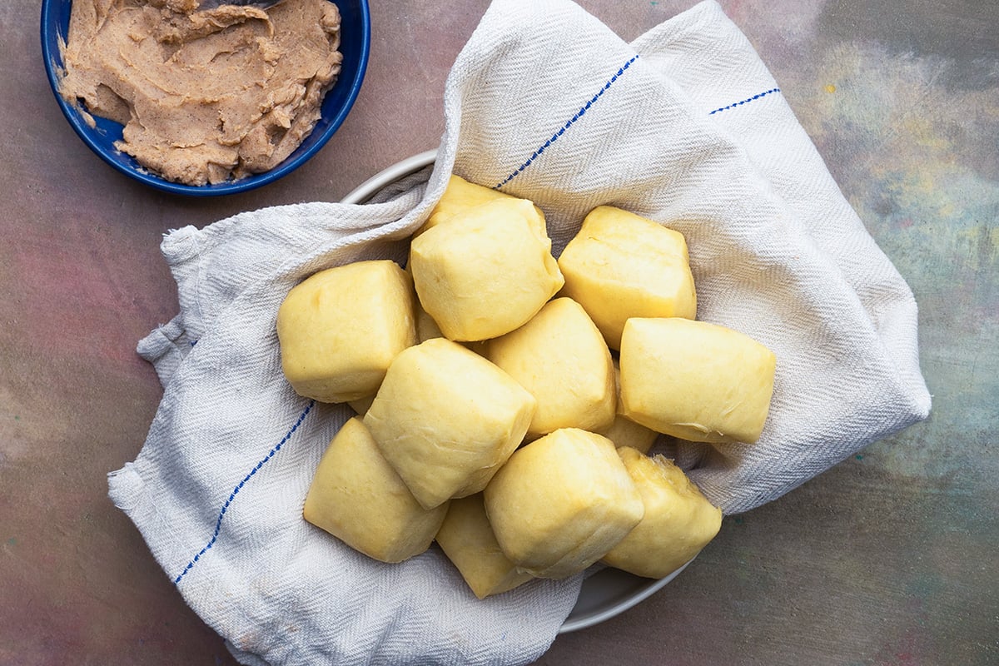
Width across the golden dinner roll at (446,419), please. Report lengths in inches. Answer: about 2.4 inches
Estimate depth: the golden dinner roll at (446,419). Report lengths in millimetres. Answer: about 450 millimetres
